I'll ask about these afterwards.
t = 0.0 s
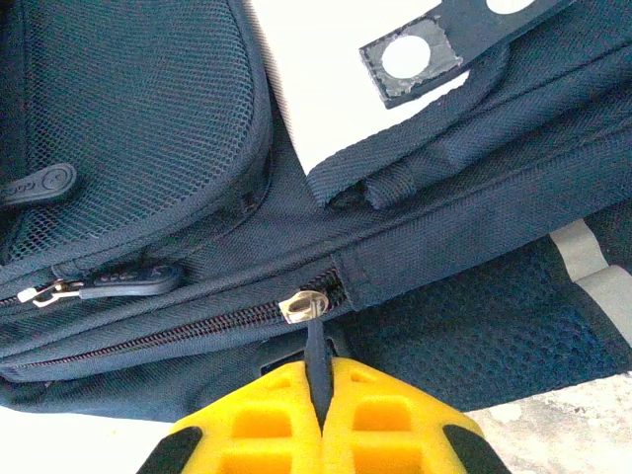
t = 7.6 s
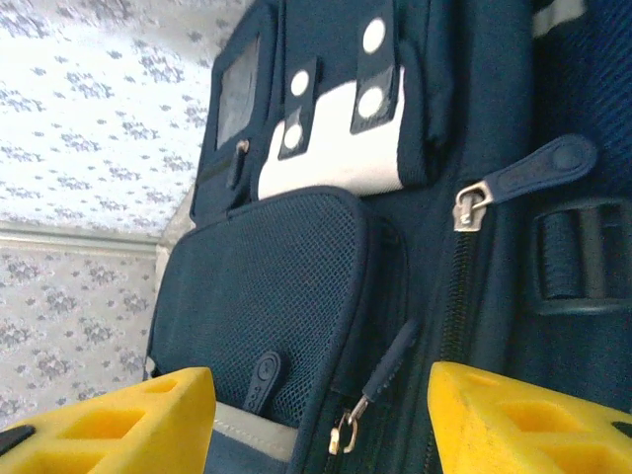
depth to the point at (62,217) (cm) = 69.9
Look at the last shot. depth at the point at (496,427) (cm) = 6.2
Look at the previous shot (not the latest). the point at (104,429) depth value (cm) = 24.2
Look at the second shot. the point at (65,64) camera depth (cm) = 40.1
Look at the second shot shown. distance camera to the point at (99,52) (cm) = 39.3
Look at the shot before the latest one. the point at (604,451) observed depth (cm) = 13.3
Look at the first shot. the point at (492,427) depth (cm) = 14.9
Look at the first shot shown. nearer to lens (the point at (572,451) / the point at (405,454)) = point at (405,454)
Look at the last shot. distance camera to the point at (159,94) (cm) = 45.5
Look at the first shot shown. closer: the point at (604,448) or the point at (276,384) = point at (276,384)
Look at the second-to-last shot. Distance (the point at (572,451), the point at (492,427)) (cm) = 2.6
